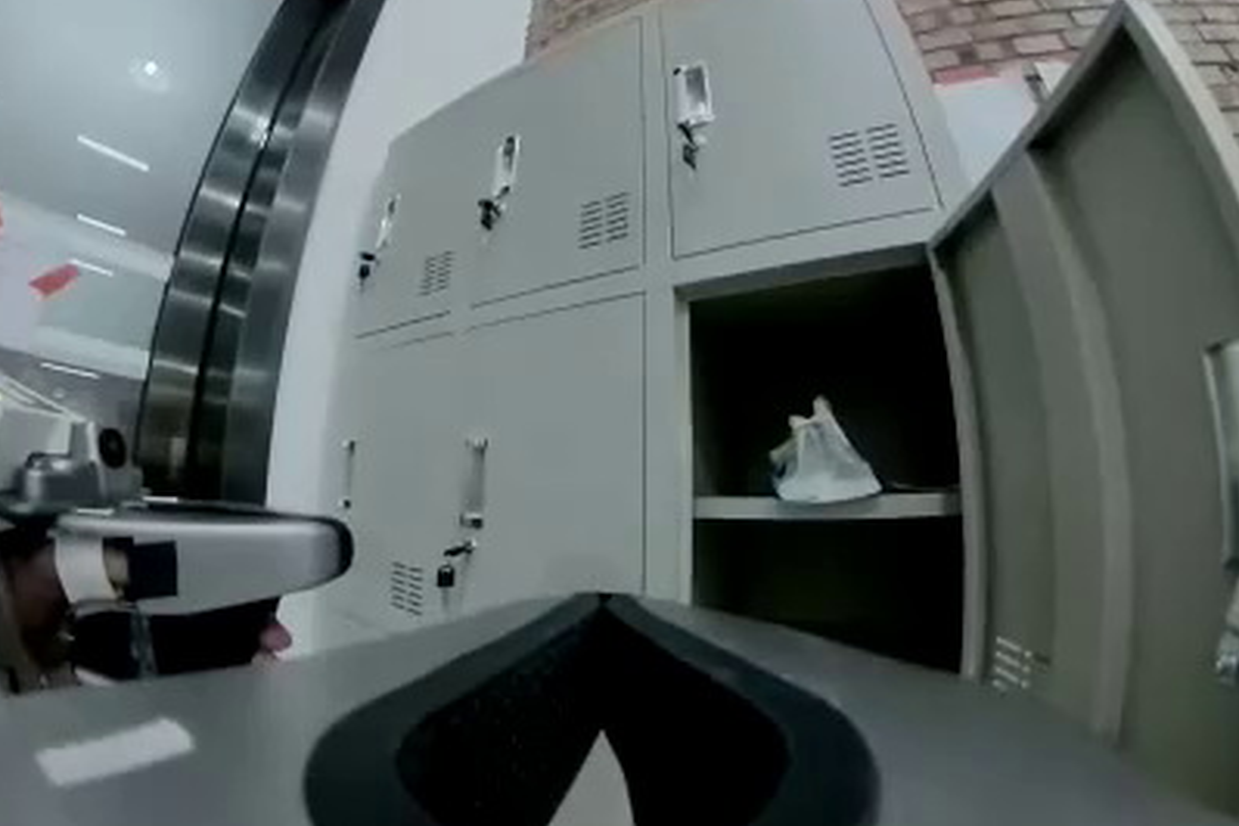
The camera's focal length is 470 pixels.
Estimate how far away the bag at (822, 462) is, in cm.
41.8
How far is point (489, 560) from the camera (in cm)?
50.1
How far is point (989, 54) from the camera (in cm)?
72.5
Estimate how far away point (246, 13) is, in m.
0.754
